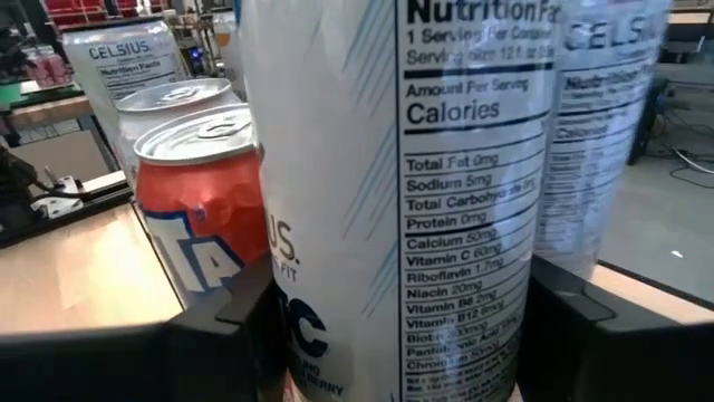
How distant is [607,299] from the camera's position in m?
0.070

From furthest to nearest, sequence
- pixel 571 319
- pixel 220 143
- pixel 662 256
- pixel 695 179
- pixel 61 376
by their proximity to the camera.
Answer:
pixel 695 179
pixel 662 256
pixel 220 143
pixel 571 319
pixel 61 376

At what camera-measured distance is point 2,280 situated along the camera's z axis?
1.715 feet

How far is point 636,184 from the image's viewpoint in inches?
83.46

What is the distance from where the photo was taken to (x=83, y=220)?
657mm

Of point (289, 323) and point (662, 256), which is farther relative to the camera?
point (662, 256)

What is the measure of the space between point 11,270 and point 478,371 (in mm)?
729

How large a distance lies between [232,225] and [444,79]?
3.28 inches

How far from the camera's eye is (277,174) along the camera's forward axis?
63mm

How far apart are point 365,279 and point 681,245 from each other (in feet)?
7.157

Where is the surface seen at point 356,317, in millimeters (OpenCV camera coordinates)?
(-1, 20, 64)

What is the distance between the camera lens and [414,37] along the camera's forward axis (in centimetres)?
4.8

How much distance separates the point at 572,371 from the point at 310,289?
1.91 inches

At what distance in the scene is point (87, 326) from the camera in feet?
1.384

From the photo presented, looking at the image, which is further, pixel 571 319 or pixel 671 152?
pixel 671 152

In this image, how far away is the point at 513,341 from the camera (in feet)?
0.244

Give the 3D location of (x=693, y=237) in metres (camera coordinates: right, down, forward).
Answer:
(1.569, 0.167, 1.687)

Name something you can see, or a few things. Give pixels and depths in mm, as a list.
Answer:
- red can (190, 212): 110 mm
